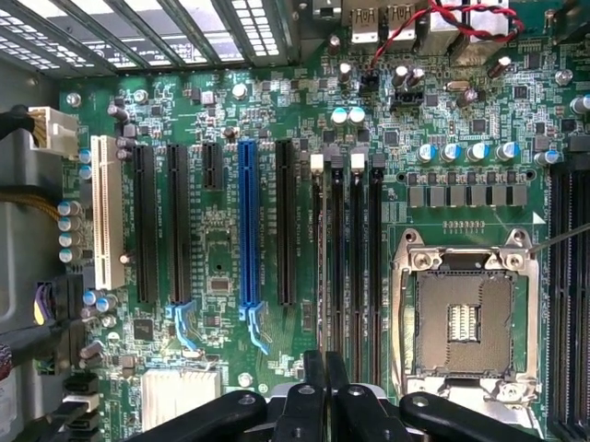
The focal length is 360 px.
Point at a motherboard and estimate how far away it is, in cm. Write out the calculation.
Pixel: (273, 214)
Edge pixels: (63, 240), (547, 236)
Span in pixels = sqrt((547 - 63)^2 + (240 - 236)^2) = 484 px
Physical span ≈ 26.8 cm
Depth = focal length * physical span / span in pixels = 360 * 26.8 / 484 = 19.9 cm
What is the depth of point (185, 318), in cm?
20.6
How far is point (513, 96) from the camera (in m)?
0.189
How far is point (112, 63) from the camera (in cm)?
19.8
